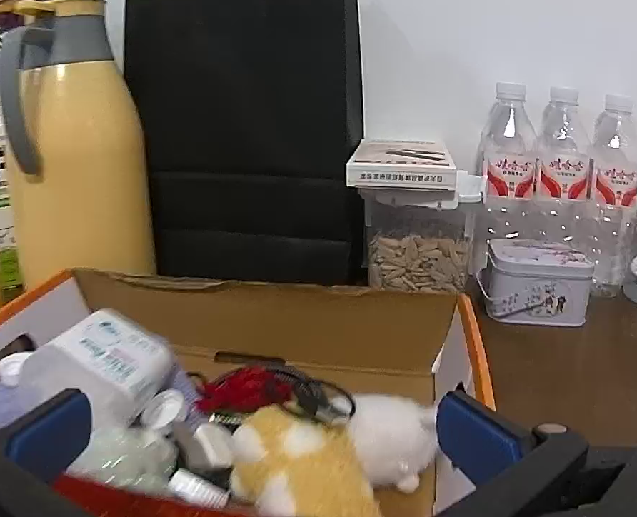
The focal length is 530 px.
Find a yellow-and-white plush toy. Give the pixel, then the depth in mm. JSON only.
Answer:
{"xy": [308, 468], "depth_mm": 233}

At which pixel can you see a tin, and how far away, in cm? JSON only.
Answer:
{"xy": [536, 282], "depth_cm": 47.7}

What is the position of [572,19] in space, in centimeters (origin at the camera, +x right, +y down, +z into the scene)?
(29.5, -27.0, 51.2)

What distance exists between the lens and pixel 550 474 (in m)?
0.073

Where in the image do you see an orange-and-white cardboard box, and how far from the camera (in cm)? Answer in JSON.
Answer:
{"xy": [301, 325], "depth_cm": 40.7}

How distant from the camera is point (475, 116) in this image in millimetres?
576

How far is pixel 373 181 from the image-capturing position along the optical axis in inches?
18.09

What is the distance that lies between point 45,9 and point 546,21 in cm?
51.6

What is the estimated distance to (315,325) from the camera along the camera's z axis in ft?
1.326

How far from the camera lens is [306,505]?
0.214 m

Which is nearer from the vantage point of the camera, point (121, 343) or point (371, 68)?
point (121, 343)

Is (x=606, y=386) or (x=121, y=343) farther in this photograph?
(x=606, y=386)

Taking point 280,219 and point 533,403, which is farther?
point 280,219

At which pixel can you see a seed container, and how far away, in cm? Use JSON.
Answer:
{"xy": [418, 246], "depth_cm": 49.9}

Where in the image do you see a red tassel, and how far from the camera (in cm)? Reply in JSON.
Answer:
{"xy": [243, 389], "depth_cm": 29.8}

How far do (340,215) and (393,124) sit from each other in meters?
0.155

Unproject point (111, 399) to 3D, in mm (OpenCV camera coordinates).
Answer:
(-110, 76, 262)

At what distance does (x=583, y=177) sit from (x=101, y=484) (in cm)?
52.8

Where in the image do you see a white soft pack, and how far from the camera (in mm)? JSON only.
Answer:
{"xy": [101, 360], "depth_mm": 277}

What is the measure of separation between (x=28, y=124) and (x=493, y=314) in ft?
1.525

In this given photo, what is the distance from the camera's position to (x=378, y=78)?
1.919 ft

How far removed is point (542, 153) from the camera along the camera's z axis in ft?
1.744

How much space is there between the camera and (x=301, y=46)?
476 millimetres
